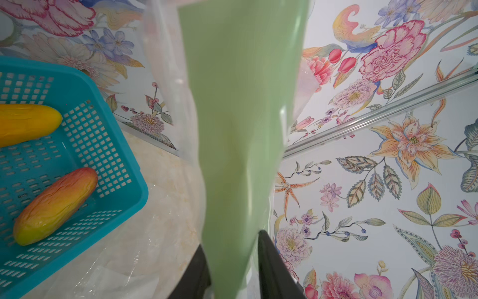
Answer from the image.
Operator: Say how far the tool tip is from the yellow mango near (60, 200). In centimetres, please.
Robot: 31.5 cm.
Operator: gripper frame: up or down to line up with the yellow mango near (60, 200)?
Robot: Down.
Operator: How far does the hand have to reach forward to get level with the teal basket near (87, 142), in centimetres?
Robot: 22.9 cm.
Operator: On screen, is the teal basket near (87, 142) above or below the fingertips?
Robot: Above.
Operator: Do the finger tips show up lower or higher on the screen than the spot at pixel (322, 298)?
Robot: Higher.
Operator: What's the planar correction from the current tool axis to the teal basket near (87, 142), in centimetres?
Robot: Left by 28.9 cm; down by 5.3 cm.
